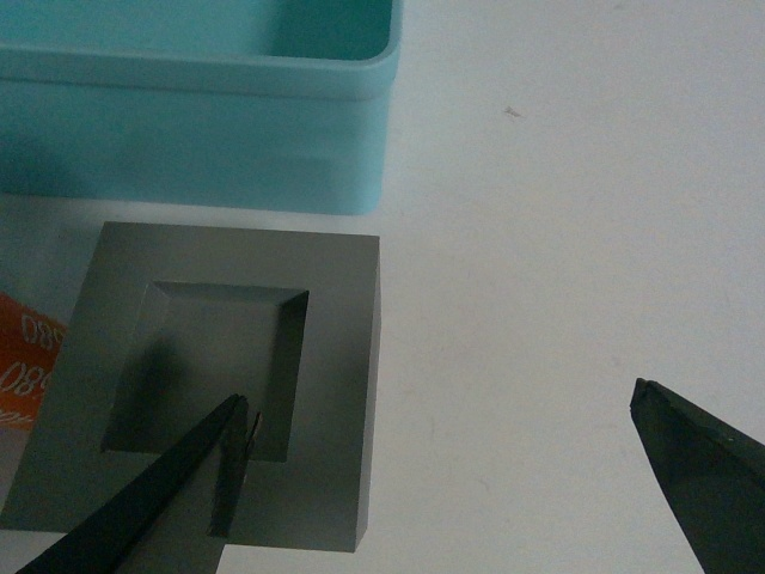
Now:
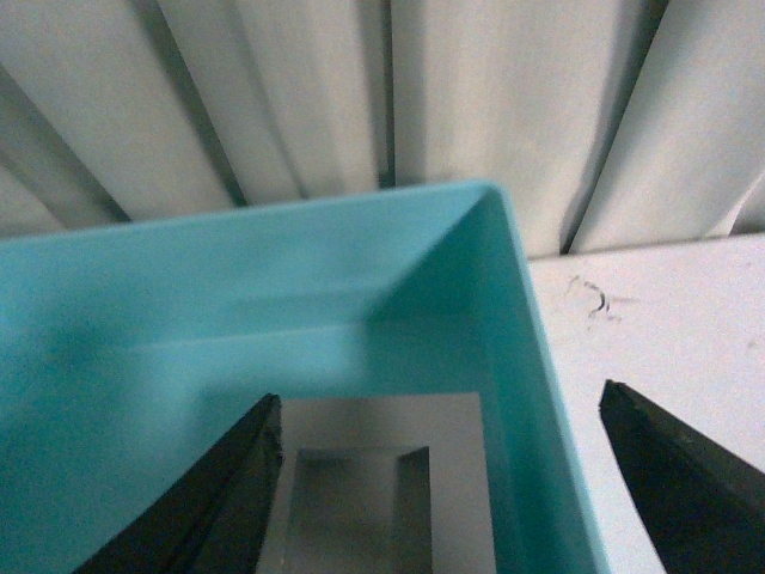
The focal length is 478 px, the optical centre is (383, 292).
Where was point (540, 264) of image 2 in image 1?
out of view
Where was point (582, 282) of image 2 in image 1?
out of view
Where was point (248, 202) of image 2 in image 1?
out of view
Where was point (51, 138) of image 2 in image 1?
out of view
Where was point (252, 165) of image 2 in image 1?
out of view
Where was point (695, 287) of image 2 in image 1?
out of view
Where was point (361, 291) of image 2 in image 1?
out of view
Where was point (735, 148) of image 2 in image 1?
out of view
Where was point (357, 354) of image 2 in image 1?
out of view
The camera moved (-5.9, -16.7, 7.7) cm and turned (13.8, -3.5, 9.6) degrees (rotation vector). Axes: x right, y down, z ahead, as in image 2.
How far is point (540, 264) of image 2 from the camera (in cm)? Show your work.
Same point in image 1: out of view, so can't triangulate
Depth by eye ≈ 32.1 cm
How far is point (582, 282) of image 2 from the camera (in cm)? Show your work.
Same point in image 1: out of view, so can't triangulate
Depth by eye ≈ 30.8 cm
